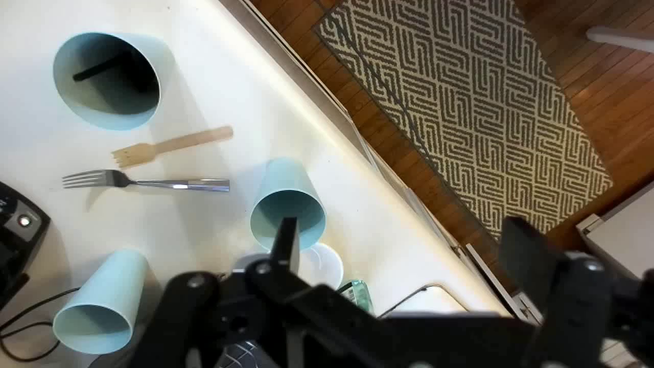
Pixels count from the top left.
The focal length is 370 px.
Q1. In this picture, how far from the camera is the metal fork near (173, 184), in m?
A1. ~0.522m

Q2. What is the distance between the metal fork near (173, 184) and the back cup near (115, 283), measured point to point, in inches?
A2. ~5.9in

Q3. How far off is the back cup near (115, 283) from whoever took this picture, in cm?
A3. ~49.8cm

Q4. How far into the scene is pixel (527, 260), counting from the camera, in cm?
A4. ~13.8cm

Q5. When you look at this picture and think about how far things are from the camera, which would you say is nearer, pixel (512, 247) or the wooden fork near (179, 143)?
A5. Pixel (512, 247)

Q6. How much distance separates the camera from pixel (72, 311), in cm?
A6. ~47.8cm

